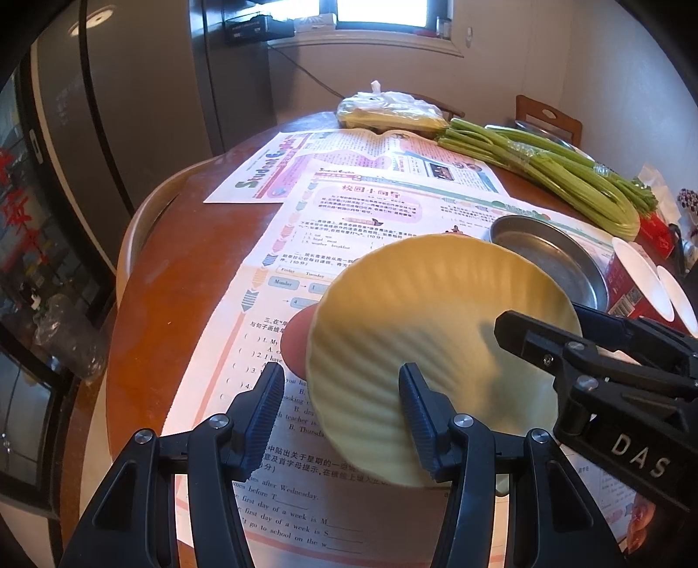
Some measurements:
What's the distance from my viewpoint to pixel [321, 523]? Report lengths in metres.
Pixel [321, 523] is at a depth of 0.097 m.
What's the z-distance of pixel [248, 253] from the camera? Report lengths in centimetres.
The camera sees pixel [248, 253] at a depth of 21.3 cm.
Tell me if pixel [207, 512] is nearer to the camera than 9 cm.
yes
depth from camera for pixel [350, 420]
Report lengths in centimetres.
The distance from the camera to pixel [350, 420] is 10.2 cm.
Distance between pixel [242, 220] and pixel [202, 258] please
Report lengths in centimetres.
Going straight from pixel [242, 220] to pixel [202, 258] covers 5.7 cm.
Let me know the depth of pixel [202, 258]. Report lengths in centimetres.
Pixel [202, 258] lies at roughly 21.2 cm from the camera.
